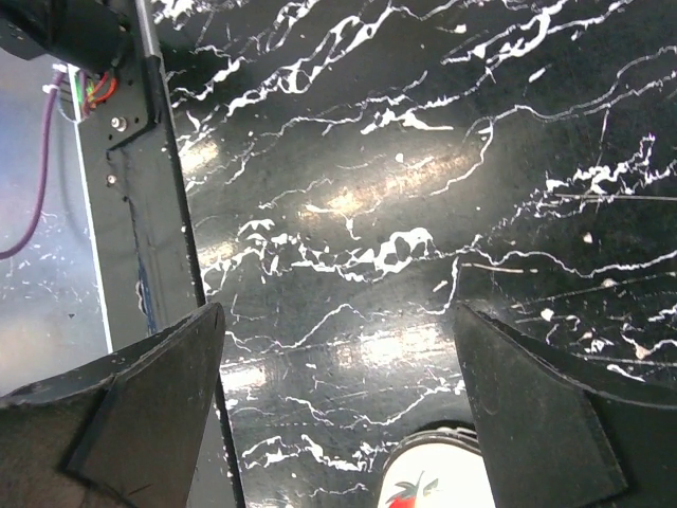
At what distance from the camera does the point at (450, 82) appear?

The camera is 27.0 cm from the point at (450, 82).

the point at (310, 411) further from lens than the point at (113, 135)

no

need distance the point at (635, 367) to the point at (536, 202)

My estimate is 10.5 cm.

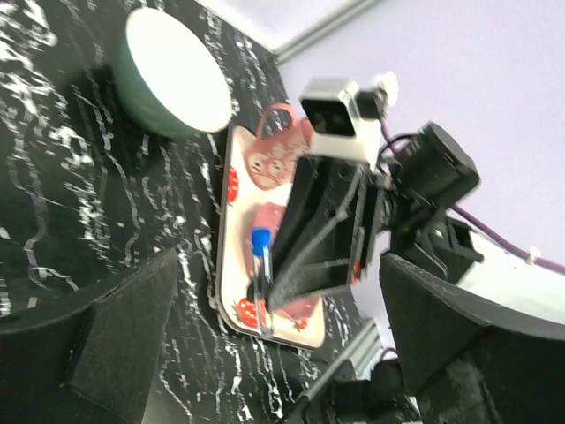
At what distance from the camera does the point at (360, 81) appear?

The camera is 83.6 cm from the point at (360, 81).

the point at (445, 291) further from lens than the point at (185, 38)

no

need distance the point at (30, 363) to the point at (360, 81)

My estimate is 88.3 cm.

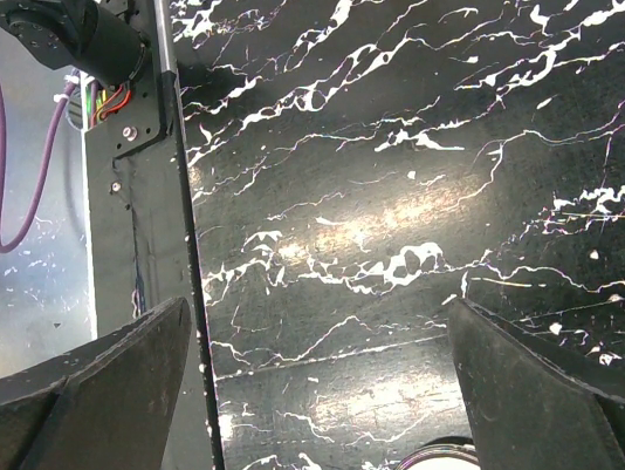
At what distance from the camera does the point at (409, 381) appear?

The camera is 30.2 cm from the point at (409, 381).

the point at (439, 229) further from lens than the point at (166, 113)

no

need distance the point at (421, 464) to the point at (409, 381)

My estimate is 5.1 cm.

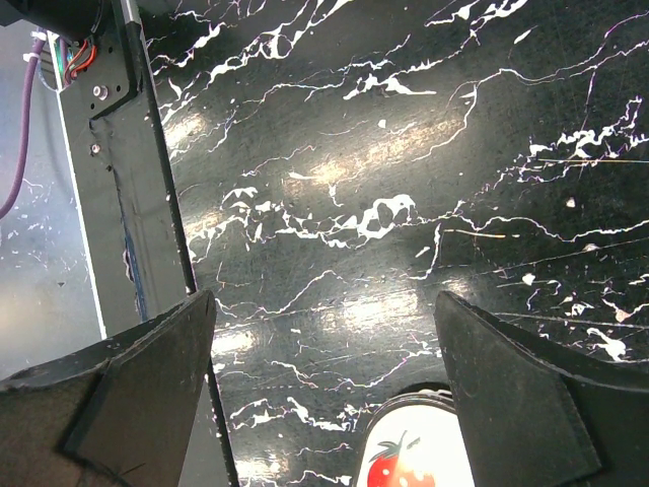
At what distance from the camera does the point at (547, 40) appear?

The camera is 22.7 cm from the point at (547, 40).

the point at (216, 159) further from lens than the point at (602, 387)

yes

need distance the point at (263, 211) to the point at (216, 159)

My estimate is 6.5 cm.

